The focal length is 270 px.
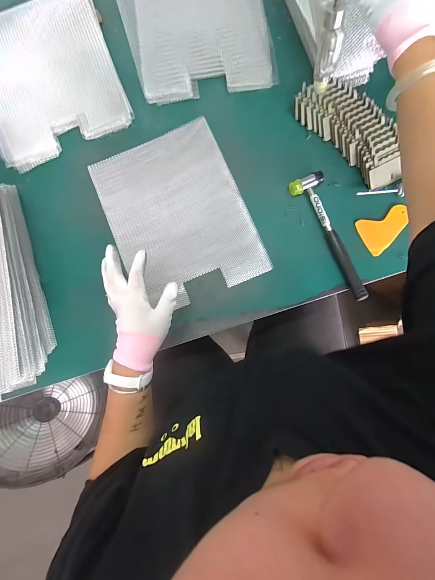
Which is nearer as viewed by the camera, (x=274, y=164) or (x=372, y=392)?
(x=372, y=392)

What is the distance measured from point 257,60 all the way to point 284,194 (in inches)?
10.53

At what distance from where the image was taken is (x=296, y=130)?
51.9 cm

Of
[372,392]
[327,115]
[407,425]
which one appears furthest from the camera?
[327,115]

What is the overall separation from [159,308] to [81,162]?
1.231 ft

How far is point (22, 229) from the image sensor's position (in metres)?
0.49

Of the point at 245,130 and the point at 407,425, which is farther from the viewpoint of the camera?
the point at 245,130

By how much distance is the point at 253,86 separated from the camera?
53.1 centimetres

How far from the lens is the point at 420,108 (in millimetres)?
313

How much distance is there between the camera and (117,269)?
1.270 feet

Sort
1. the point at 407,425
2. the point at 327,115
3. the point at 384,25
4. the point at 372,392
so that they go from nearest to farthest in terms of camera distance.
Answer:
the point at 407,425, the point at 372,392, the point at 384,25, the point at 327,115

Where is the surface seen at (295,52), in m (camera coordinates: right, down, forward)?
(0.156, -0.474, 0.530)

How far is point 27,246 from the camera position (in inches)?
19.44

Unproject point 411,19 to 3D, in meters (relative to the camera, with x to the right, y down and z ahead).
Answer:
(0.232, -0.323, 0.317)

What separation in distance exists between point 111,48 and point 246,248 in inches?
19.65

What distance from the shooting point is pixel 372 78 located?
0.50m

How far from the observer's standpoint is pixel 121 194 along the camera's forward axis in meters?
0.50

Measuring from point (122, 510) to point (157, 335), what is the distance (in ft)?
0.63

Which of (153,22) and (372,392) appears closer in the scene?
(372,392)

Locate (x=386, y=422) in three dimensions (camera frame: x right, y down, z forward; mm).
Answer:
(139, 109, 219)

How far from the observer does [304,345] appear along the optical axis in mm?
627

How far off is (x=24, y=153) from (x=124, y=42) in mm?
303

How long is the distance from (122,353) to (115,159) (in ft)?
1.20
